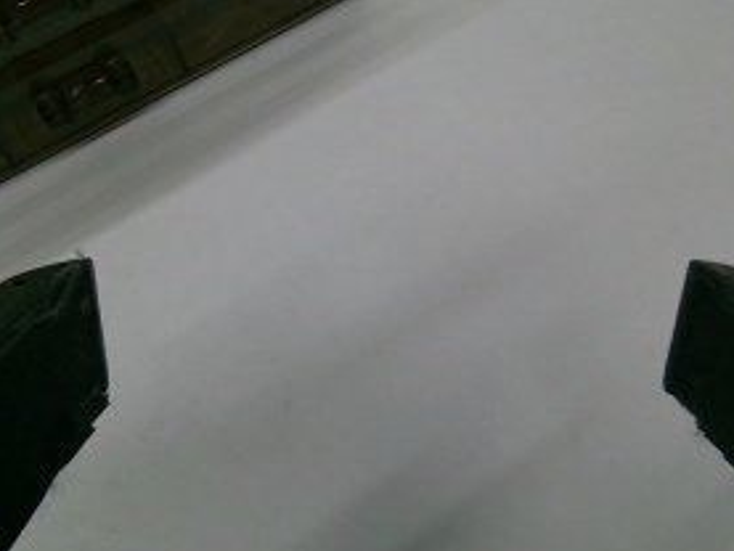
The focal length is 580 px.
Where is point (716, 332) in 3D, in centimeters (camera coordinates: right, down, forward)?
(5.0, 0.8, 8.3)

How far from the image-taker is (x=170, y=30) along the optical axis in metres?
0.200

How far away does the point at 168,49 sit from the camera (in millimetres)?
205

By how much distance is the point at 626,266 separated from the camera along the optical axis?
16.3 cm

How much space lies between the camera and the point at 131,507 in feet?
0.470

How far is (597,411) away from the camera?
0.476 feet

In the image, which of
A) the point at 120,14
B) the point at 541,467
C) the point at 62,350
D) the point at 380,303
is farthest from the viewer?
the point at 120,14

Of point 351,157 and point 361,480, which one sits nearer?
point 361,480

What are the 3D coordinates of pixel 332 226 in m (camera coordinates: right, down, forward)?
(-0.011, -0.015, 0.180)

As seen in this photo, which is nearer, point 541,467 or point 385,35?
point 541,467

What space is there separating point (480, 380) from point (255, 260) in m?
0.076

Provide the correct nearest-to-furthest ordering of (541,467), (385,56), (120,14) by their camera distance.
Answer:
(541,467) → (120,14) → (385,56)

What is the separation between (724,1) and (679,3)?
1.5 centimetres

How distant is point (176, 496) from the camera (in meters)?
0.143

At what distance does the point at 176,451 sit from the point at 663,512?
4.68 inches

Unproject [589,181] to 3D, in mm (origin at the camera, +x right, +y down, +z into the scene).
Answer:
(68, -29, 179)

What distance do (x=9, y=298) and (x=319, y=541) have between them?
0.306 feet

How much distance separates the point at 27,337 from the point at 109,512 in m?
0.093

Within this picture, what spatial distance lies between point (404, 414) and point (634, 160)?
10.7 centimetres

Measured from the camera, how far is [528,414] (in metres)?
0.146

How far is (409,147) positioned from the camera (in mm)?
193

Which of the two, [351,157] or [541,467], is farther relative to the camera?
[351,157]

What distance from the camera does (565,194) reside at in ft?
0.582
